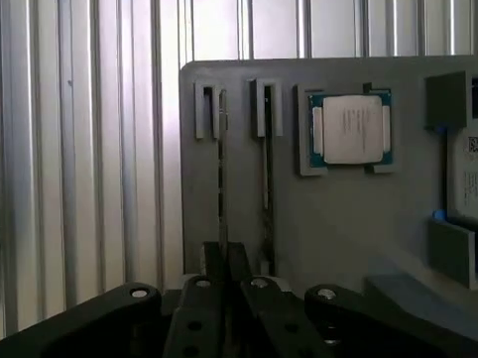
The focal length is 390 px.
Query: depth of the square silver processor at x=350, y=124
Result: about 24.1 cm
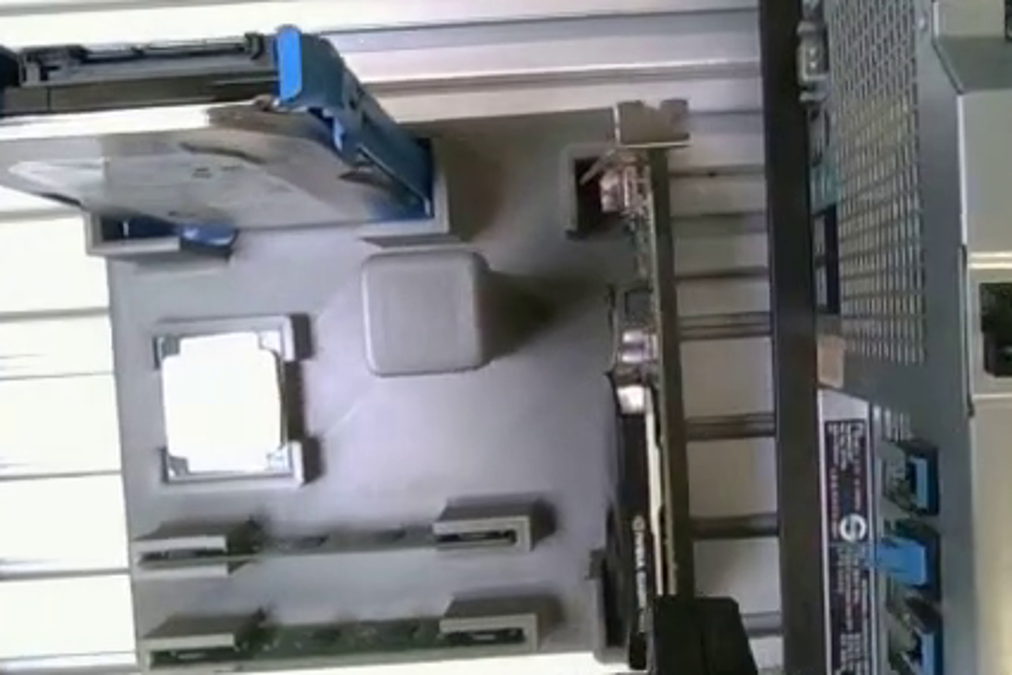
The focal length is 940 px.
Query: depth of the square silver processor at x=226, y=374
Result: about 34.5 cm
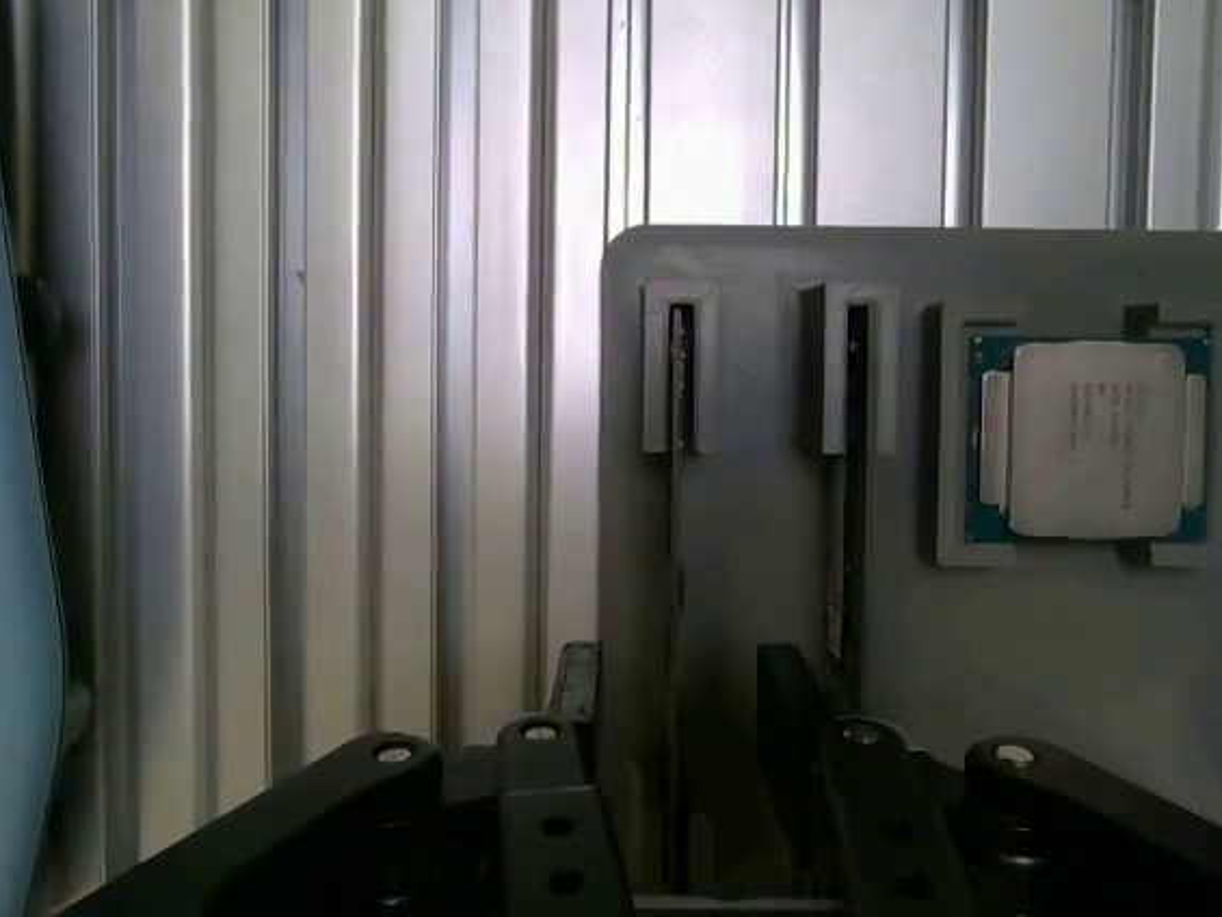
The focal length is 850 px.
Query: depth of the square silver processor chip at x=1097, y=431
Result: about 18.1 cm
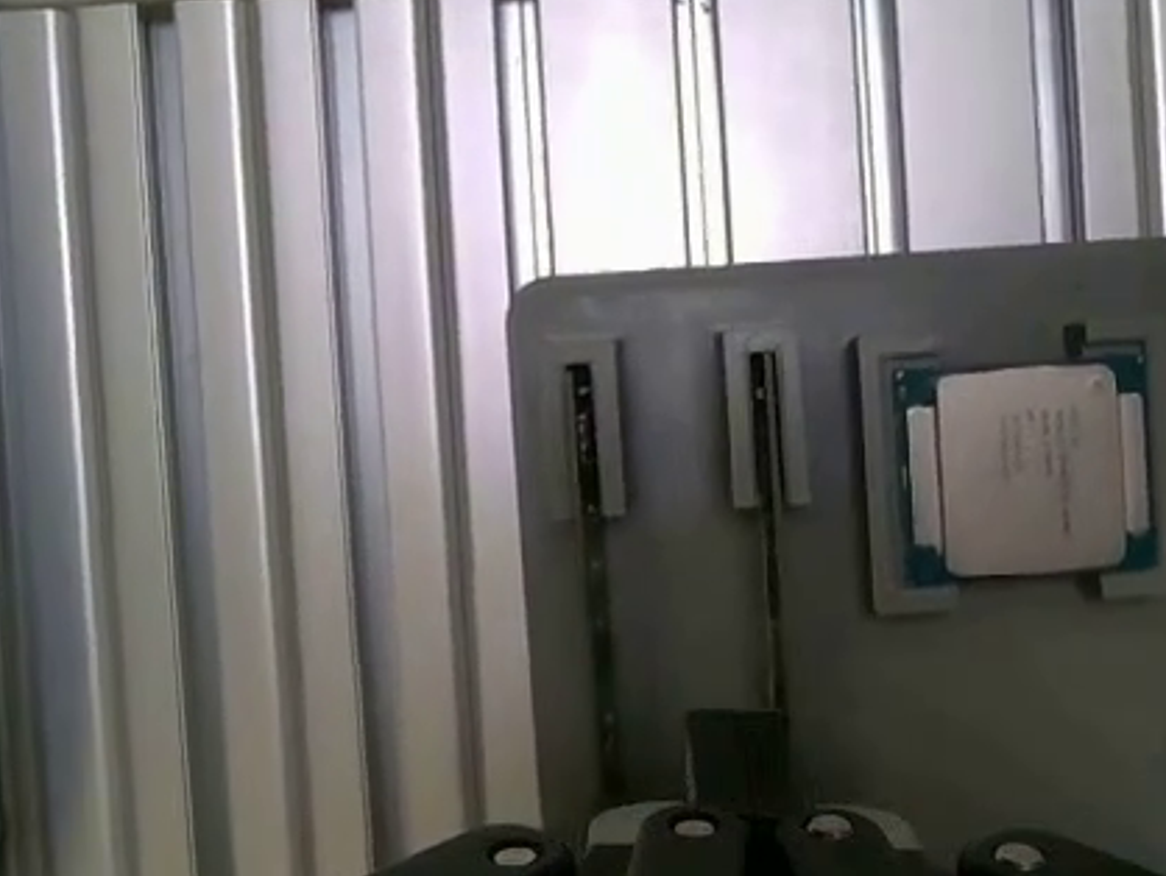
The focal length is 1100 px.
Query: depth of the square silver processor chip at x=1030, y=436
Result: about 22.4 cm
